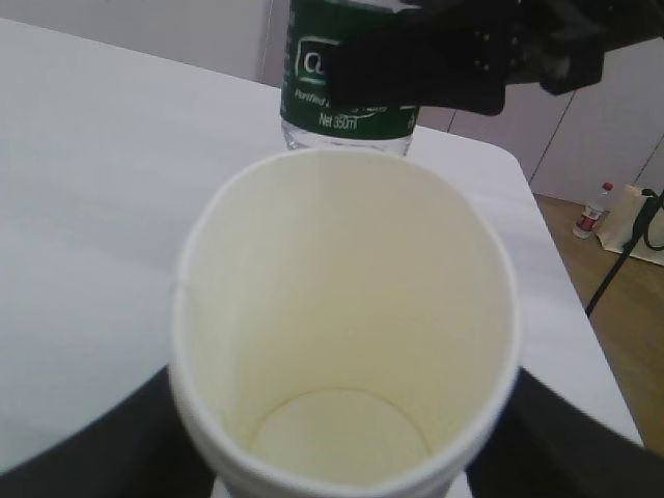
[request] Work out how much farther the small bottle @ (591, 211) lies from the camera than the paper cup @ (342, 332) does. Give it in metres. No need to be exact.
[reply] It's 2.0 m farther away.
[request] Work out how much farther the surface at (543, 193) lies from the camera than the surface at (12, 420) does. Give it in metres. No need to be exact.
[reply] It's 2.2 m farther away.
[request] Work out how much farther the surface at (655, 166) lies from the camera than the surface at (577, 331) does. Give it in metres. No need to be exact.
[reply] It's 1.9 m farther away.
